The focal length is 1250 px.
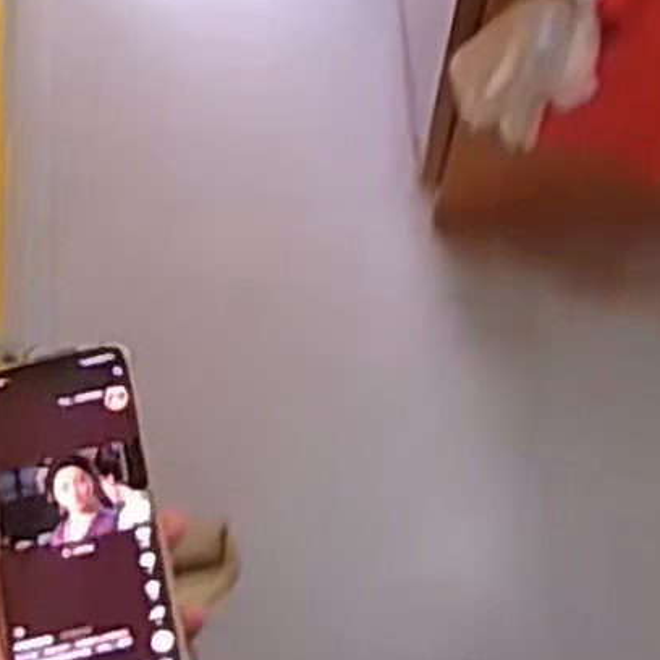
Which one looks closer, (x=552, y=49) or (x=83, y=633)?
(x=83, y=633)

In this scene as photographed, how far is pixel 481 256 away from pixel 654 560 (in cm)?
43.4

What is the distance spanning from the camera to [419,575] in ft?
5.228

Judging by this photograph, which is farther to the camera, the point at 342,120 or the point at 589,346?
the point at 342,120

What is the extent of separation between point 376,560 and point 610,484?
309 mm

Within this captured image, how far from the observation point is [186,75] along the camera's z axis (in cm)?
197.7

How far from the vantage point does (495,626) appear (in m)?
1.547

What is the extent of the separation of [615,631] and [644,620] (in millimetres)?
36

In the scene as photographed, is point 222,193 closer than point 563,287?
No

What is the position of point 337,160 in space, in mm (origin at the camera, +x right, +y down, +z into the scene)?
(11, -260, 1926)

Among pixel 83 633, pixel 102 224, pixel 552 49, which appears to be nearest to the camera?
pixel 83 633

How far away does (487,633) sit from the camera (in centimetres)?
154.6

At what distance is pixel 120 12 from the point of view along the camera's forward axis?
1.973m

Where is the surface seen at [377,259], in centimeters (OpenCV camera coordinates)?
(6.9, -10.2, 182.0)

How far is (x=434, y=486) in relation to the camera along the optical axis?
64.65 inches

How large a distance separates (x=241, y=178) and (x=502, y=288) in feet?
1.548

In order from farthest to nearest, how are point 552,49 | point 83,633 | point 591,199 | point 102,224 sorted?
point 102,224 → point 591,199 → point 552,49 → point 83,633

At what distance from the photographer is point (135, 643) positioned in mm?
520

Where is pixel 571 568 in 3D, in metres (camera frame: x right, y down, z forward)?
(0.294, 0.290, 1.550)

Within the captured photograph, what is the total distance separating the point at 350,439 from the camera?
170.1cm

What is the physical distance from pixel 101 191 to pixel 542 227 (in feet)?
2.131

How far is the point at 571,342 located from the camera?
1.607 metres

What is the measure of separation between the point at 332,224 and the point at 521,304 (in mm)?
356
